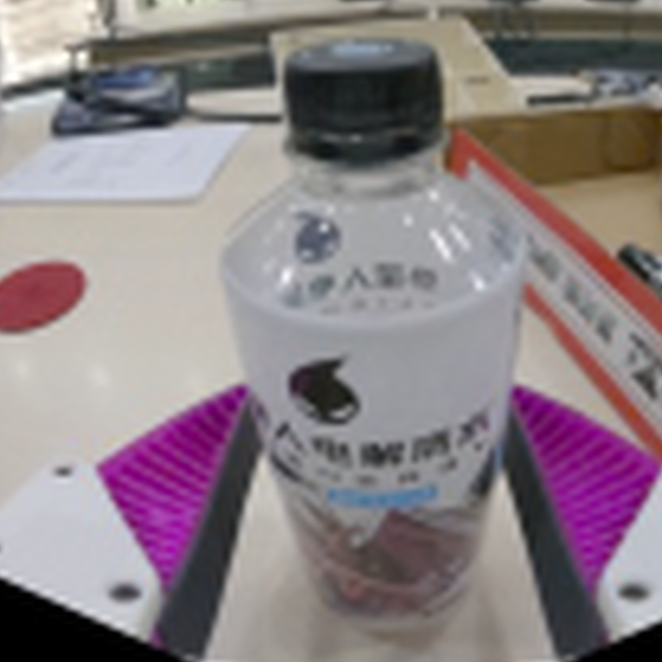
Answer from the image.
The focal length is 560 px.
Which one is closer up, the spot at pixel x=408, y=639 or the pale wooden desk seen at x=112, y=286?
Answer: spot at pixel x=408, y=639
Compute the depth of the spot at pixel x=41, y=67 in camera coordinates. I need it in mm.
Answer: 4539
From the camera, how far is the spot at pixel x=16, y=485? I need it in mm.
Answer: 246
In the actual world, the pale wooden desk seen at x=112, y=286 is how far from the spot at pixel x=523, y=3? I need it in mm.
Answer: 1689
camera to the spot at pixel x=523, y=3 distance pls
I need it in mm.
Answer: 1502
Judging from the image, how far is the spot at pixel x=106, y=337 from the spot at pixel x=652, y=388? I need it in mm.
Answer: 311
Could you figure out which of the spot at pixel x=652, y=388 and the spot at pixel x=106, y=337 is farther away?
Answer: spot at pixel x=106, y=337
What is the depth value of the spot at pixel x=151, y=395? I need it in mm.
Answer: 299
